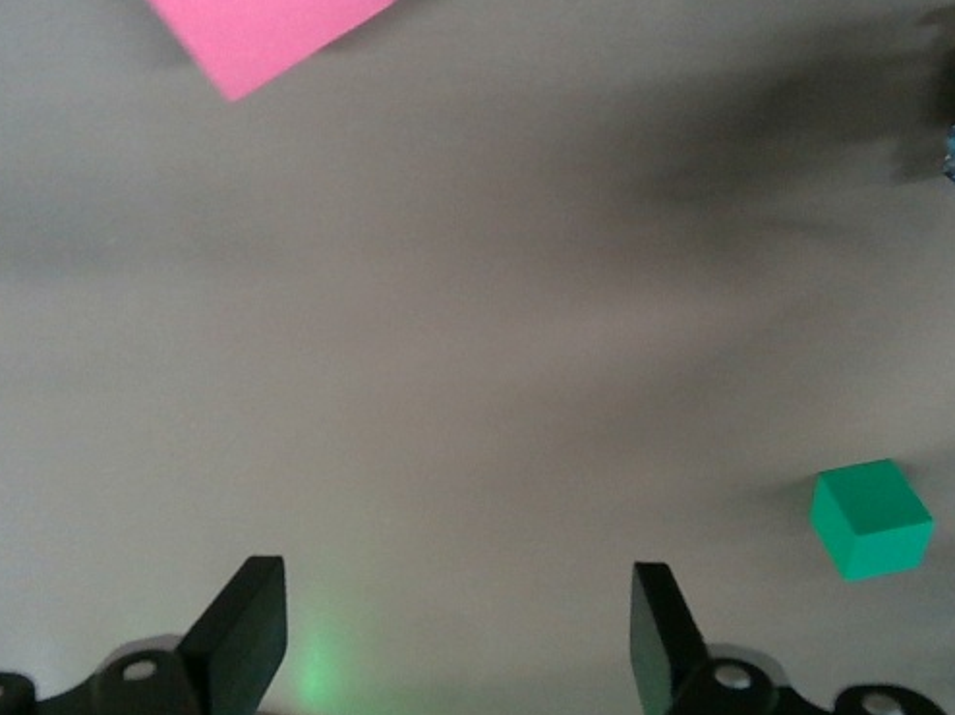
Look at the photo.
The green cube at [874, 526] lies ahead of the gripper tips, along the gripper axis, by 27.5 cm.
From the hand's current position, the green cube at [874, 526] is to the right.
